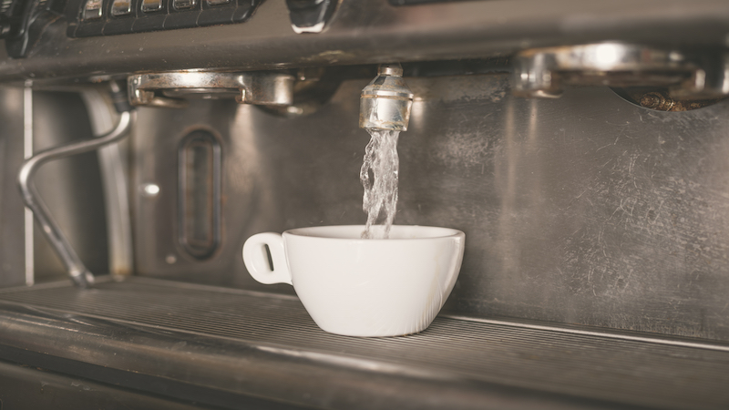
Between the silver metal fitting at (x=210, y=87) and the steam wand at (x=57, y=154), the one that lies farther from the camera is the steam wand.
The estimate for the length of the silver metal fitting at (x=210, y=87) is 0.09 m.
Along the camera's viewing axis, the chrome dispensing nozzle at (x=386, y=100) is 0.47 m out.
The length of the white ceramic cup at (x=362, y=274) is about 0.10 m.
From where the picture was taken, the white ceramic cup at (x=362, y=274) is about 0.47 m away.
